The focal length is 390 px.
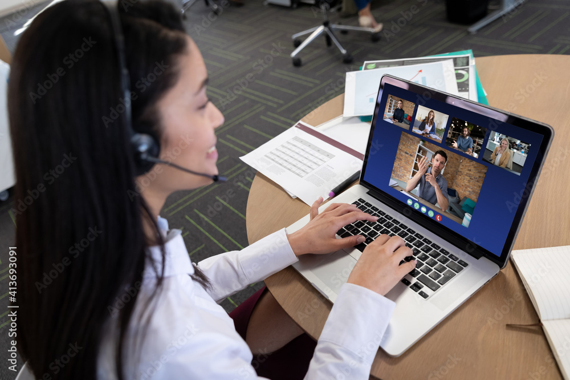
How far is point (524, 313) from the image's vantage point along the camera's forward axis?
0.66 m

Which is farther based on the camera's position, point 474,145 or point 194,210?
point 194,210

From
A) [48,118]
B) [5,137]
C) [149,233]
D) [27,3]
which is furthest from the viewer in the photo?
[27,3]

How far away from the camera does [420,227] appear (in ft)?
2.73

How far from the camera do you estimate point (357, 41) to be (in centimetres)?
326

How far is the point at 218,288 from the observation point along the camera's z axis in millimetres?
896

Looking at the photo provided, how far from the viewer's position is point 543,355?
61 cm

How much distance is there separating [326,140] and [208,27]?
3582 millimetres

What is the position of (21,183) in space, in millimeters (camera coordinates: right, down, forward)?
(-368, -9, 539)

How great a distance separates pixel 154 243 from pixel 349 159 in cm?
59

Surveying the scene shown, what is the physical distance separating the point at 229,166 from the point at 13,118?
5.94ft

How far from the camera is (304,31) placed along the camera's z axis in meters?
3.42

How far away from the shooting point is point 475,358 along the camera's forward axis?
2.02 feet

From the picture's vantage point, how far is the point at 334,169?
104 cm

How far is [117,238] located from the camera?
21.7 inches

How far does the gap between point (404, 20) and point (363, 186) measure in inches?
118

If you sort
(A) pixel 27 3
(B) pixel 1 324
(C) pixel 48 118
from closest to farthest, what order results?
1. (C) pixel 48 118
2. (B) pixel 1 324
3. (A) pixel 27 3

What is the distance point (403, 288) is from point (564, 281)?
270mm

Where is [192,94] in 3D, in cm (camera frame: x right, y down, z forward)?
(-15, -15, 61)

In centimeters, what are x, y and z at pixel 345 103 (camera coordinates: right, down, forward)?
(20, -28, 124)

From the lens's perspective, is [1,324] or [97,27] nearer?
[97,27]

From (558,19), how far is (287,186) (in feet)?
9.91
